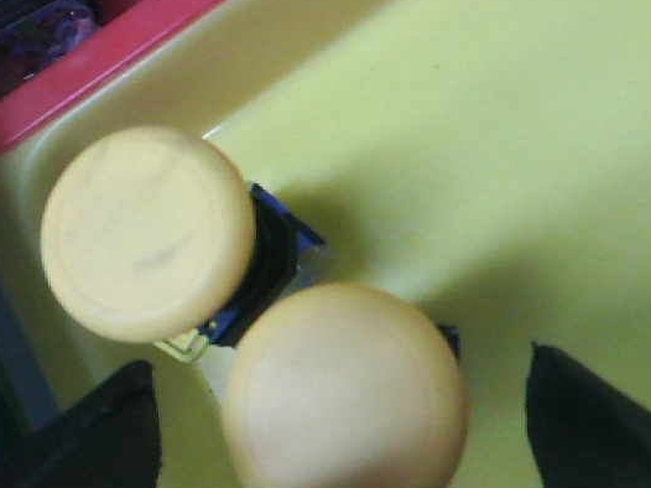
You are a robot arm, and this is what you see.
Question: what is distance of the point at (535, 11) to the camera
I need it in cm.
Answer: Roughly 17.9cm.

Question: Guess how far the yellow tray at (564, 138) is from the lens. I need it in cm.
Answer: The yellow tray at (564, 138) sits about 17.0cm away.

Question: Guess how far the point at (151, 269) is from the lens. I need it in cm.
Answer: 10.4cm or so.

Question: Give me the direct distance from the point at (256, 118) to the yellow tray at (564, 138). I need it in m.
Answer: Roughly 0.091m in a straight line.

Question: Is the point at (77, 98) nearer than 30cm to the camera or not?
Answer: yes

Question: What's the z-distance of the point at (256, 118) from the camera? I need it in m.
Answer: The camera is 0.189m from the point at (256, 118).

